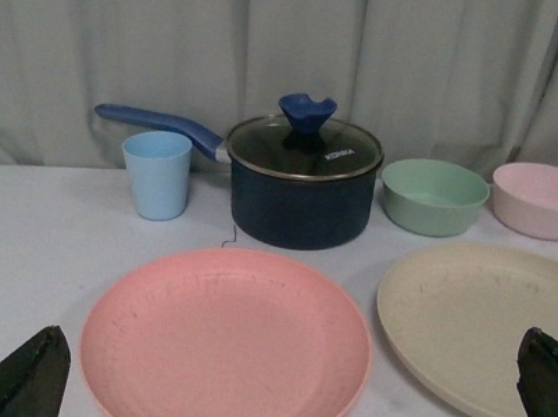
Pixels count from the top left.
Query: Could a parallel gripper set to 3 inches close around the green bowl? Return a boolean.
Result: False
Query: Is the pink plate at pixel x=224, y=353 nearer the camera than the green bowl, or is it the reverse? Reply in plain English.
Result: The pink plate at pixel x=224, y=353 and the green bowl differ in depth, and the closer of them is the pink plate.
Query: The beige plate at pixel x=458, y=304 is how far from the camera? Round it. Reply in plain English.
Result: In this image, the depth of the beige plate at pixel x=458, y=304 is roughly 20 inches.
